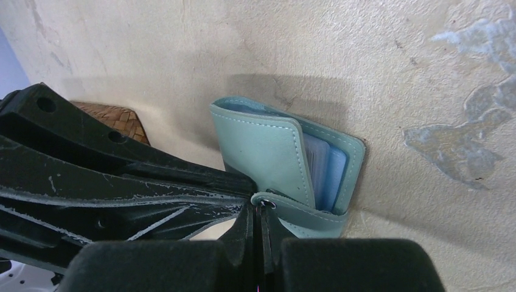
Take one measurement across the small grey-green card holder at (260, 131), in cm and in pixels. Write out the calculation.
Physical size ≈ 7.9 cm
Edge pixels: (220, 147), (350, 196)
Apparent size = √((350 − 220)² + (196 − 147)²) = 139 px
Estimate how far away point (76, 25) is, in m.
0.268
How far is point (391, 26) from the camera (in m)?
0.092
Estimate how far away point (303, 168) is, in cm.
12.5
